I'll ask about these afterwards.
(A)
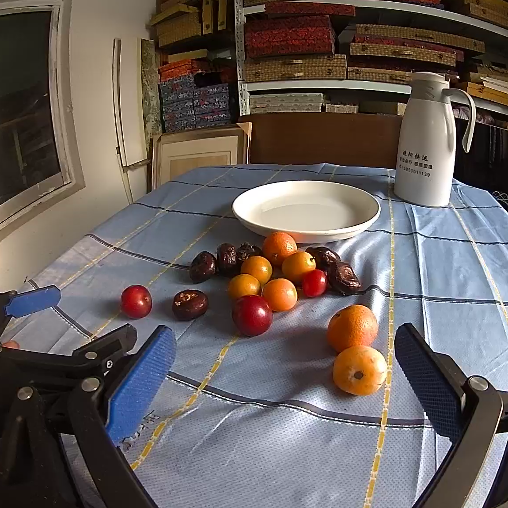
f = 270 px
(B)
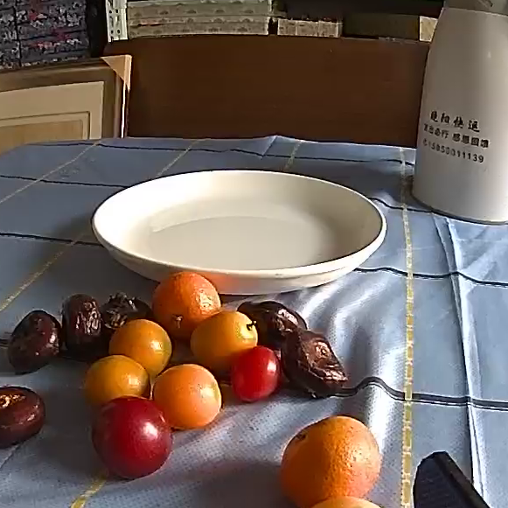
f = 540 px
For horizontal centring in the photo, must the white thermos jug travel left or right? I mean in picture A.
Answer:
Left
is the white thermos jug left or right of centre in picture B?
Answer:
Right
